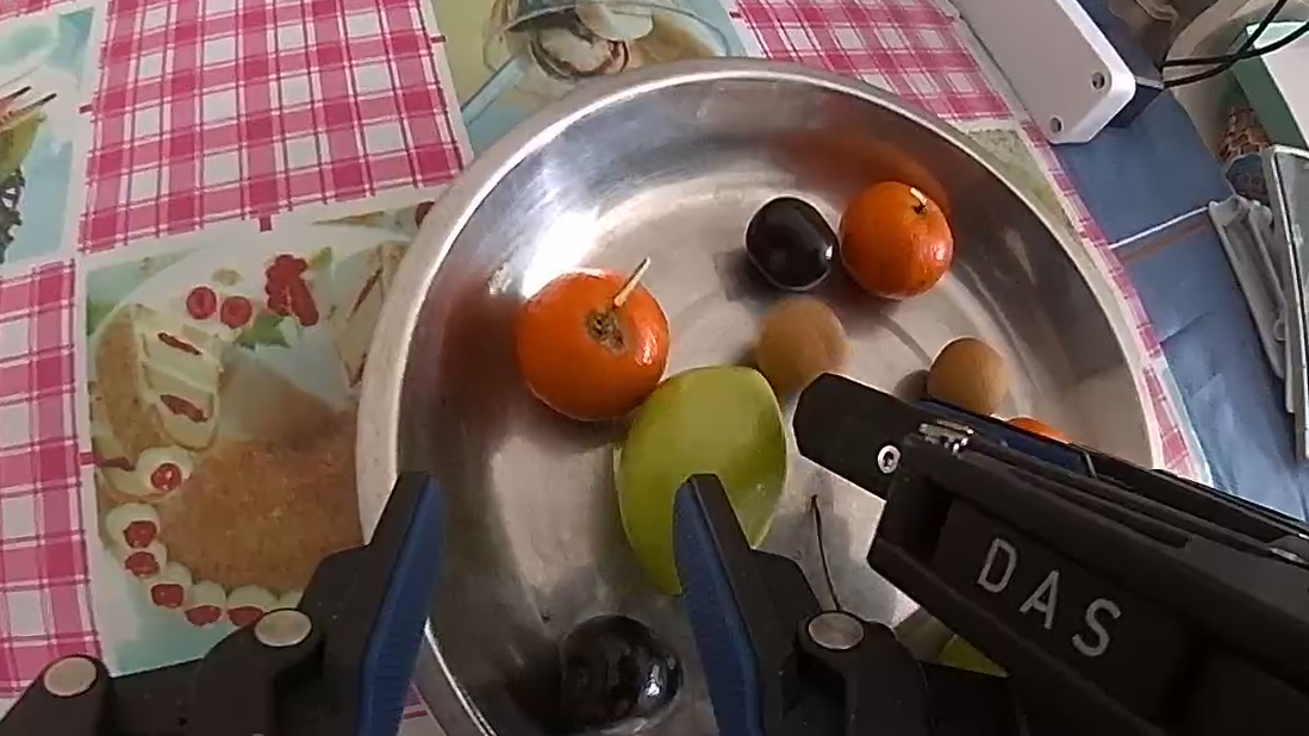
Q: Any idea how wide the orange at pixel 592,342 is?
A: 1.4 inches.
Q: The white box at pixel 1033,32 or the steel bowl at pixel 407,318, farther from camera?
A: The white box.
